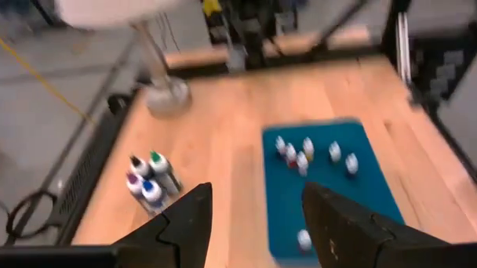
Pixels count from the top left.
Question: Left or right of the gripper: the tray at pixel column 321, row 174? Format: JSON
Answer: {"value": "right"}

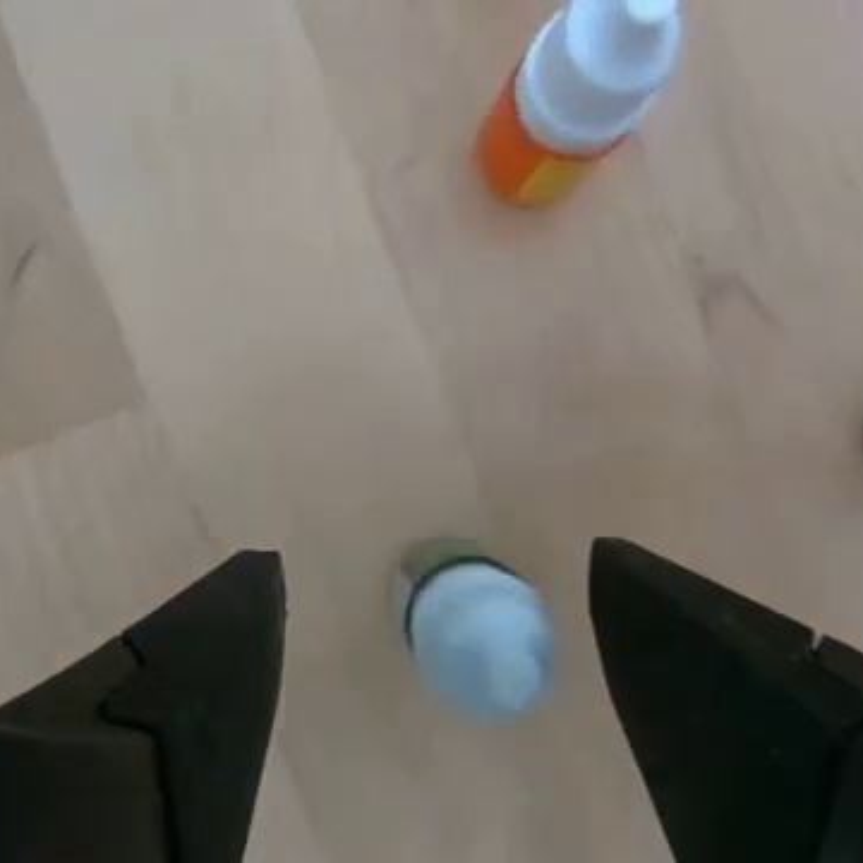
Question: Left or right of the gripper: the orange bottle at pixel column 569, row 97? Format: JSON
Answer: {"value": "right"}

